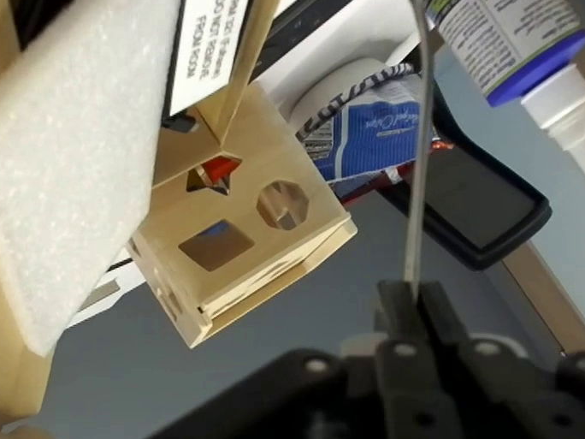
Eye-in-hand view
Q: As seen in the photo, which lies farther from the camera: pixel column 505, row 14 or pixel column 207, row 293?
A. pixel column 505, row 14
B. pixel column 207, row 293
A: B
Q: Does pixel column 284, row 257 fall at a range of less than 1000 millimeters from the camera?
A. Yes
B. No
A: A
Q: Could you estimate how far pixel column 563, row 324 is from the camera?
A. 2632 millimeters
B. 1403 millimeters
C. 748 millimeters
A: A
